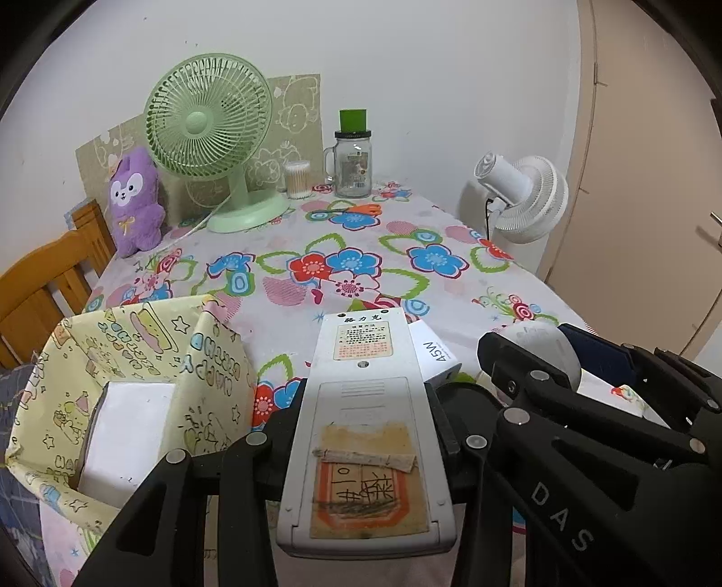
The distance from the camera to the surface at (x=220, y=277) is 0.335 m.
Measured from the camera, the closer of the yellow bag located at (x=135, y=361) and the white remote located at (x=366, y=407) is the white remote.
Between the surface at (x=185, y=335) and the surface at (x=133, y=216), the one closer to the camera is the surface at (x=185, y=335).
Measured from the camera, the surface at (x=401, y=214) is 0.465 m away.
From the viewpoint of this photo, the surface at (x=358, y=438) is 0.075 m away.
